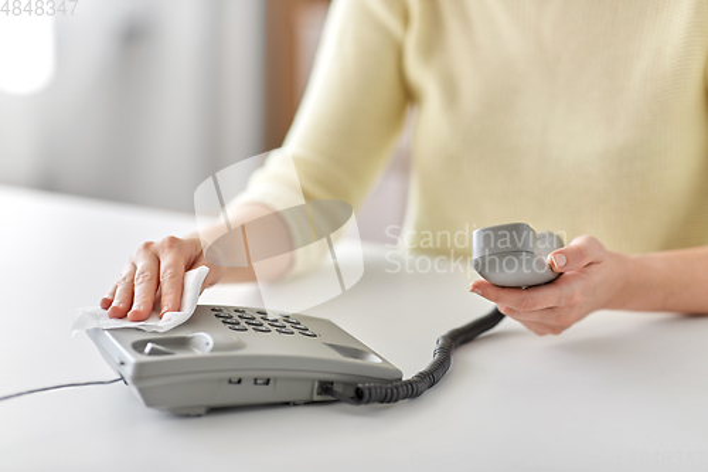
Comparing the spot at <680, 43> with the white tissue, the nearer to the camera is the white tissue.
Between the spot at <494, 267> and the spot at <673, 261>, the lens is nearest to the spot at <494, 267>.
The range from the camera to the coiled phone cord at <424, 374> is seven hundred thirty-eight millimetres.
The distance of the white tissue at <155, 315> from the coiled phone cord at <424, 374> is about two hundred eleven millimetres.
